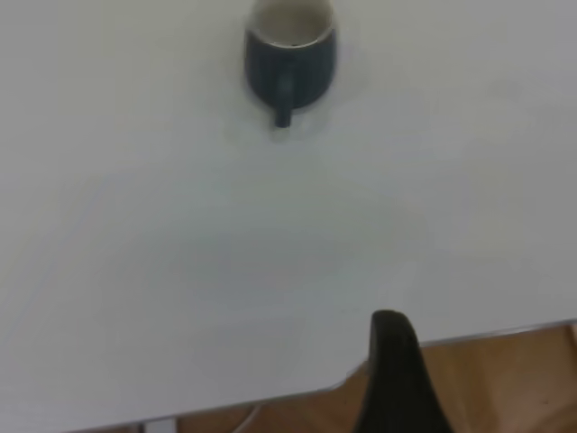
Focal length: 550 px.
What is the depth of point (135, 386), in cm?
45.3
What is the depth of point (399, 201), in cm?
52.7
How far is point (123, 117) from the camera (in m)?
0.561
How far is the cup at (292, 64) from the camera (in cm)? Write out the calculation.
True size ≈ 8.9 cm
Endpoints: (244, 64), (335, 64)
Size in the image = 335 - 244 = 91 px
Distance from the camera = focal length × true size / size in the image = 550 × 8.9 / 91 = 53.8 cm
